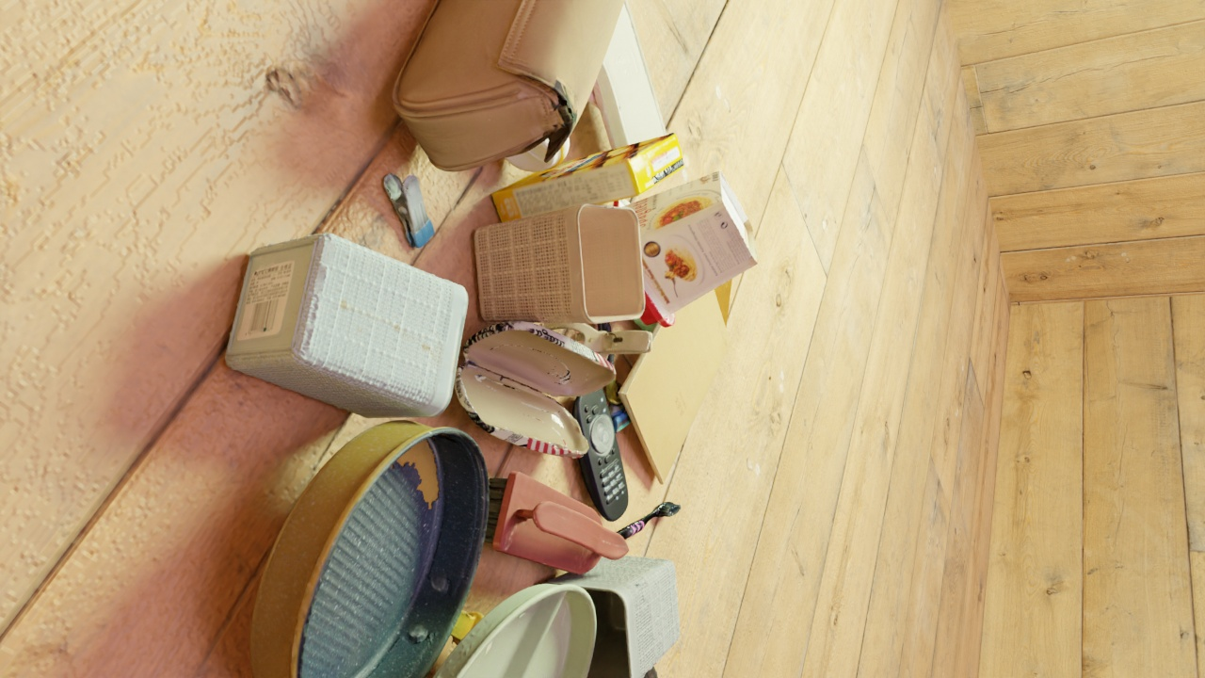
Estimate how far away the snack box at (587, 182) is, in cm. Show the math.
Edges: (494, 208), (683, 157)
Actual span ~ 16.1 cm
Span in the image = sqrt((683 - 494)**2 + (208 - 157)**2) = 196 px
Focal length ~ 860 px
Depth = focal length * actual span / span in the image = 860 * 16.1 / 196 = 70.6 cm
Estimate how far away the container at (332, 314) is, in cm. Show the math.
Edges: (240, 289), (456, 364)
Actual span ~ 14.2 cm
Span in the image = sqrt((456 - 240)**2 + (364 - 289)**2) = 229 px
Depth = focal length * actual span / span in the image = 860 * 14.2 / 229 = 53.3 cm
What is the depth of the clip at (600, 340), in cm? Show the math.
Edges: (547, 327), (653, 338)
Actual span ~ 9.6 cm
Span in the image = sqrt((653 - 547)**2 + (338 - 327)**2) = 107 px
Depth = focal length * actual span / span in the image = 860 * 9.6 / 107 = 77.2 cm
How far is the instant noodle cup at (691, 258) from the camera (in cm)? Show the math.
Edges: (642, 267), (749, 228)
Actual span ~ 11.0 cm
Span in the image = sqrt((749 - 642)**2 + (267 - 228)**2) = 114 px
Depth = focal length * actual span / span in the image = 860 * 11.0 / 114 = 83.0 cm
